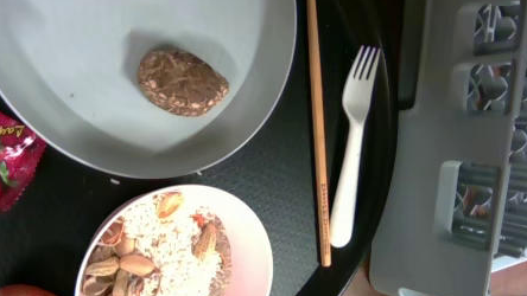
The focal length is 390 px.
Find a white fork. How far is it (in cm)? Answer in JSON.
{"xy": [359, 87], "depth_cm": 30.3}
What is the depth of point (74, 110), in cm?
21.8
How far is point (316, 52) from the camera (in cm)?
28.1
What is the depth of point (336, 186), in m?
0.321
